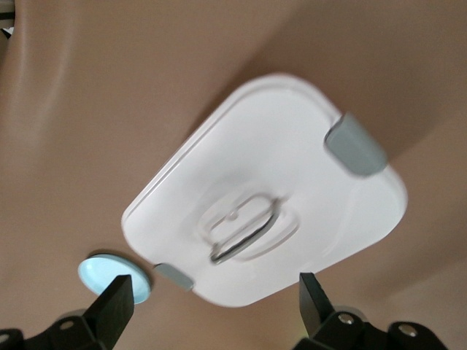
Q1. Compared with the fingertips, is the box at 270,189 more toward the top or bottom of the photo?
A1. Top

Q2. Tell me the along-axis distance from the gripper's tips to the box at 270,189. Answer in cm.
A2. Around 15.6cm

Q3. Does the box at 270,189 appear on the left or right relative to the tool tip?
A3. Right

